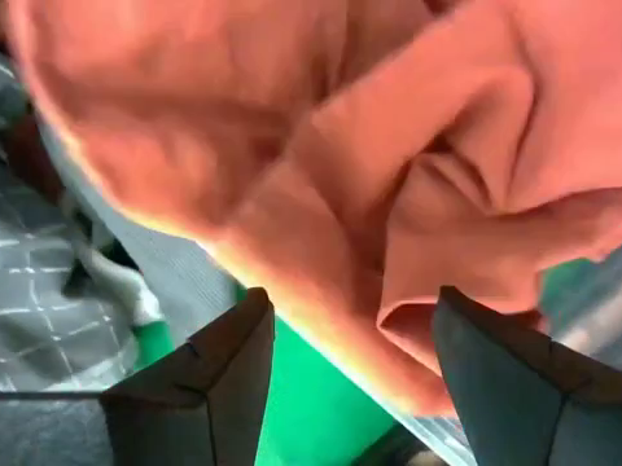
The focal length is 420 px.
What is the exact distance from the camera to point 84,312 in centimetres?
30.1

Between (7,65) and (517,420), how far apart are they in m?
0.327

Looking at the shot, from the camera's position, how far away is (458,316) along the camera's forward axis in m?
0.086

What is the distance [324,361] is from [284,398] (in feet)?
0.183

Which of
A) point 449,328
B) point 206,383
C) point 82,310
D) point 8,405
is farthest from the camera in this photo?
point 82,310

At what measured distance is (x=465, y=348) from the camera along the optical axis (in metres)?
0.084

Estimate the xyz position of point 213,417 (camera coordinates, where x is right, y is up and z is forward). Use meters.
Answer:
(-0.014, -0.027, 0.060)

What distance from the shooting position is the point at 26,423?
1.39 inches

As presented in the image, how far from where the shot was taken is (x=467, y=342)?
0.083m

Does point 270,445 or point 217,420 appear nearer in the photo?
point 217,420

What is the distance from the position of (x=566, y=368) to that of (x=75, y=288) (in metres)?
0.316

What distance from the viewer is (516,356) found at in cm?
6.7

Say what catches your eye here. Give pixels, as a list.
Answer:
- rust-orange towel [415,154]
- orange towel [446,253]

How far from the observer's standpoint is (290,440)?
378 mm

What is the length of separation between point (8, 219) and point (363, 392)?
0.930 feet

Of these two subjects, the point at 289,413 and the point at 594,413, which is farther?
the point at 289,413

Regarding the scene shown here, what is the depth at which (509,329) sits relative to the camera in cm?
7.8

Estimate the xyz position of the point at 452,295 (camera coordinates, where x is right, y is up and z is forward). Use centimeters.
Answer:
(3.3, -1.4, 9.6)
